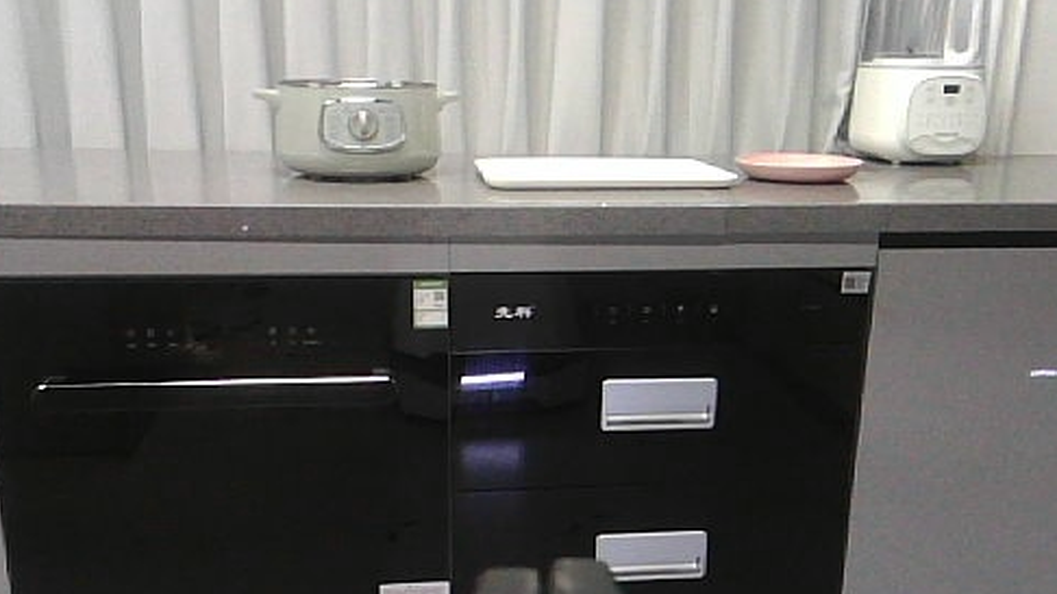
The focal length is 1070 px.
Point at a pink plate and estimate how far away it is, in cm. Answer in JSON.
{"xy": [799, 164], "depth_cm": 165.3}
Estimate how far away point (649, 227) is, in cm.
141.3
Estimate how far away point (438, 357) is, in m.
1.444
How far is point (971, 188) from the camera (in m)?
1.605
